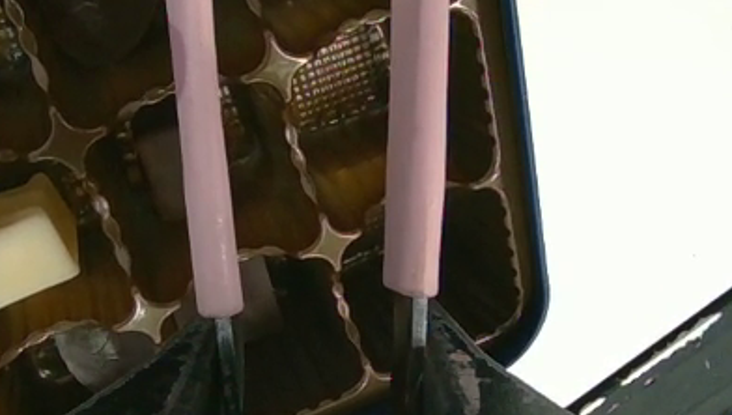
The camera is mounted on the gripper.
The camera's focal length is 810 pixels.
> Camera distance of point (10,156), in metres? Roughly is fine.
It's 0.15 metres away.
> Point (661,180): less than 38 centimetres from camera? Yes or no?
yes
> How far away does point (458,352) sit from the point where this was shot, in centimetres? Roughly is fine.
It's about 11 centimetres away.
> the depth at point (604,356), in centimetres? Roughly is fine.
Looks like 31 centimetres.
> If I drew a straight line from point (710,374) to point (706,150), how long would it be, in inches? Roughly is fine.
Just about 4 inches.
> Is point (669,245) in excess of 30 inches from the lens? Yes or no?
no
